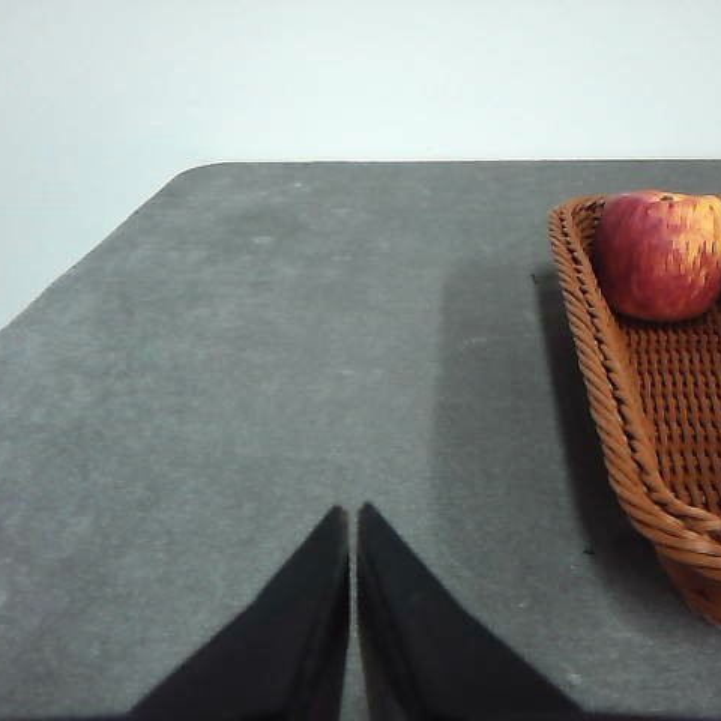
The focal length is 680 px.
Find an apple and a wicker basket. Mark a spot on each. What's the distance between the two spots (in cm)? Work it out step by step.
Apple: pixel (661, 244), depth ≈ 35.0 cm
Wicker basket: pixel (694, 409), depth ≈ 31.9 cm
Gap across the image ≈ 8.2 cm
Depth gap = 35.0 − 31.9 = 3.1 cm
Distance = √(gap across the image² + depth gap²) = √(8.2² + 3.1²) = 8.8 cm
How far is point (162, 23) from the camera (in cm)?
67.3
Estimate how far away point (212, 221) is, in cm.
59.6
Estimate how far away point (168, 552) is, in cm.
27.2
